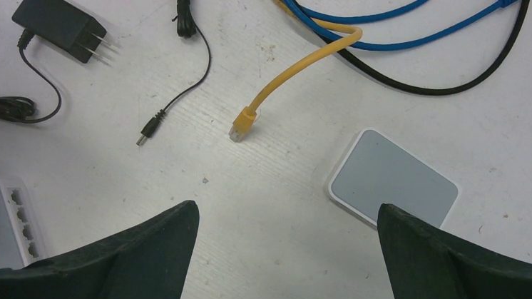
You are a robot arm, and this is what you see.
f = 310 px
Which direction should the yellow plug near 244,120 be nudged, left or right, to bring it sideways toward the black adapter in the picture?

Left

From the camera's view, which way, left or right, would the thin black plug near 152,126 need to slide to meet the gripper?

Right

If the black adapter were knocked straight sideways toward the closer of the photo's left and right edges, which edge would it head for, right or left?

Left

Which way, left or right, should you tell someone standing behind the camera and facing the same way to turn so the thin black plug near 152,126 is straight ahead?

Left

